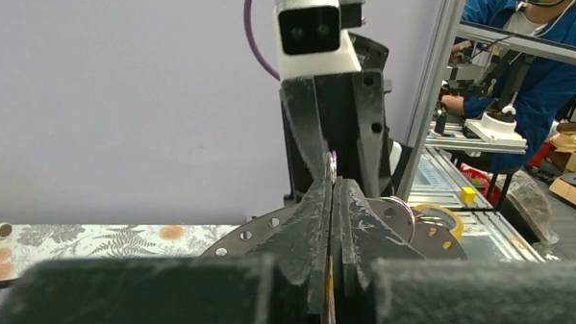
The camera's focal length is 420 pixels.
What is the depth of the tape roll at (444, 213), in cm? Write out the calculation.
Physical size ≈ 9.8 cm
Edges: (425, 204), (462, 231)
Apparent size = sqrt((462 - 425)^2 + (231 - 204)^2) = 46 px
Distance = focal length * physical size / apparent size = 420 * 9.8 / 46 = 89.5 cm
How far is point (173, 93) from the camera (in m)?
0.669
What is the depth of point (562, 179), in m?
3.068
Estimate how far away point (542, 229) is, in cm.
230.2
